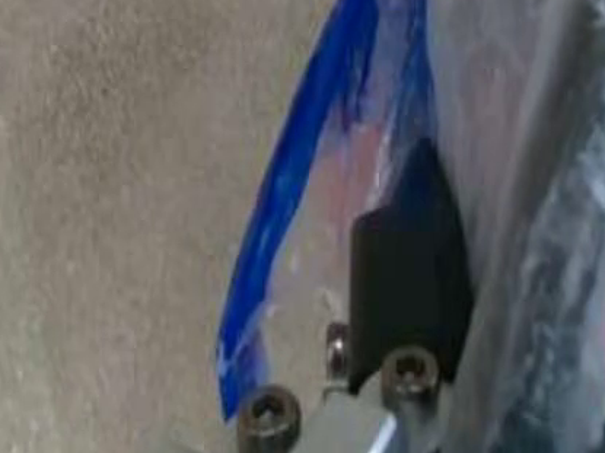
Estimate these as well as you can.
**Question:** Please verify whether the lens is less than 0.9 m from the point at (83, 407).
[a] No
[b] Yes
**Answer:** [b]

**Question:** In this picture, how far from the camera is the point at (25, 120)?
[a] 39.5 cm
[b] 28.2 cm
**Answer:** [a]

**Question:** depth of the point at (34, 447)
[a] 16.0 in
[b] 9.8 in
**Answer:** [a]

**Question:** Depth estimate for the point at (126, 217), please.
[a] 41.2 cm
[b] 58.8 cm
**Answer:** [a]

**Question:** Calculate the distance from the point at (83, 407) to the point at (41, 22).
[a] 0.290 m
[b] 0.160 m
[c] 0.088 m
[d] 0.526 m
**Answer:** [b]

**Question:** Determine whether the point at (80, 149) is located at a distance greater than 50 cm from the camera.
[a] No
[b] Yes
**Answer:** [a]

